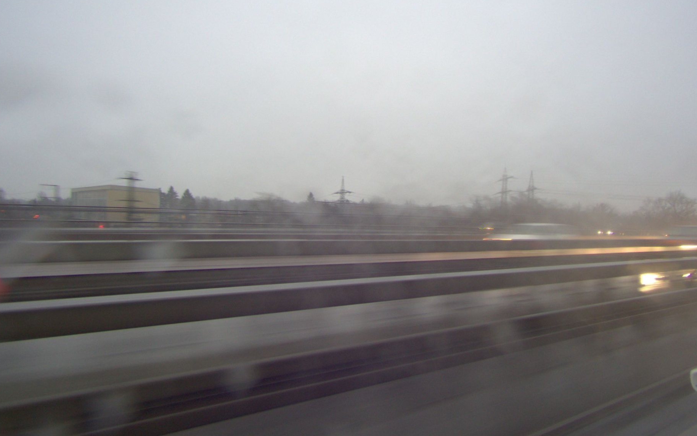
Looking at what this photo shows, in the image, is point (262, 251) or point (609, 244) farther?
point (609, 244)

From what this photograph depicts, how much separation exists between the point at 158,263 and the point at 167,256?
93 millimetres

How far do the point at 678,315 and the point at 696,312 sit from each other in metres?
0.41

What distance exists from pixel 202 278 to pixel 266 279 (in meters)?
0.67

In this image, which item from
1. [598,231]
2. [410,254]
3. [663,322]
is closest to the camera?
[410,254]

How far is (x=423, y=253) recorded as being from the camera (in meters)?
5.10

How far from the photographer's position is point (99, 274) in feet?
11.1

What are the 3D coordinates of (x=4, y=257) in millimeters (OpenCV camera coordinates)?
(-2517, 279, 2717)

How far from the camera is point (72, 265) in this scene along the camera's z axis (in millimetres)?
3114

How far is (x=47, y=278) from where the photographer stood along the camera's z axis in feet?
10.5

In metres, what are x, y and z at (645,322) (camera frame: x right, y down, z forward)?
(4.10, 1.39, 5.20)

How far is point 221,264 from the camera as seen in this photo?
3.86 metres

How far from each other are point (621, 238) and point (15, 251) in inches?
362

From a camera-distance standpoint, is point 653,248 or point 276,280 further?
point 653,248

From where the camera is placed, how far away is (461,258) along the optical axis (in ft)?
17.5

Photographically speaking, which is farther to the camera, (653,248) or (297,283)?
(653,248)

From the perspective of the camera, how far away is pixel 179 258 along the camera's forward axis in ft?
11.2

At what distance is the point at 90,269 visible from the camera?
3338 mm

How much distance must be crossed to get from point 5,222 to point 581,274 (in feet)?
17.9

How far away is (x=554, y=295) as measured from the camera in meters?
6.18

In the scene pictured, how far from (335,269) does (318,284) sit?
29 cm

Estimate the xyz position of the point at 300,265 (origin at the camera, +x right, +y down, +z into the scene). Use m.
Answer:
(-0.55, 0.53, 4.29)

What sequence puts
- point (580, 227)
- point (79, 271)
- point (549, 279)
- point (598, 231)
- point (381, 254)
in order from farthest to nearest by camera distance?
point (580, 227) > point (598, 231) > point (381, 254) > point (549, 279) > point (79, 271)
